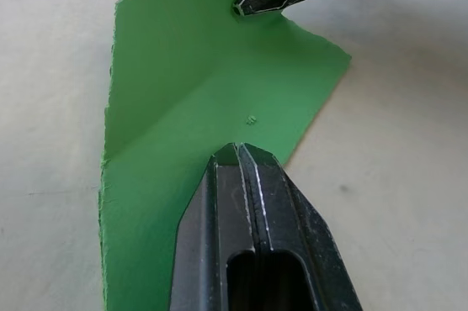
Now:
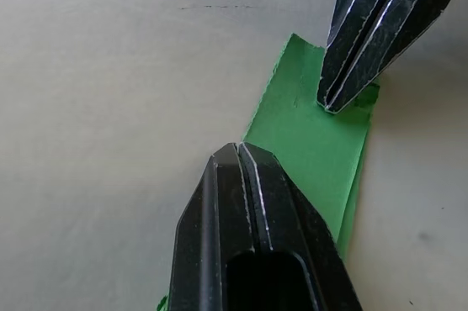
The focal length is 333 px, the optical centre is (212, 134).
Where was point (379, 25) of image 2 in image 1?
moved
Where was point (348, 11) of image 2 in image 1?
moved
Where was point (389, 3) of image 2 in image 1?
moved
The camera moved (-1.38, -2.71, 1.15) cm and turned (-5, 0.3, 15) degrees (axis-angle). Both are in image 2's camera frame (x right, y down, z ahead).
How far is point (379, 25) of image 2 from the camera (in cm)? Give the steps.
Same point in image 1: it moved, so can't triangulate
Estimated depth ≈ 9.6 cm
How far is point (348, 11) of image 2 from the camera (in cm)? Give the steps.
Same point in image 1: it moved, so can't triangulate
Estimated depth ≈ 10.1 cm
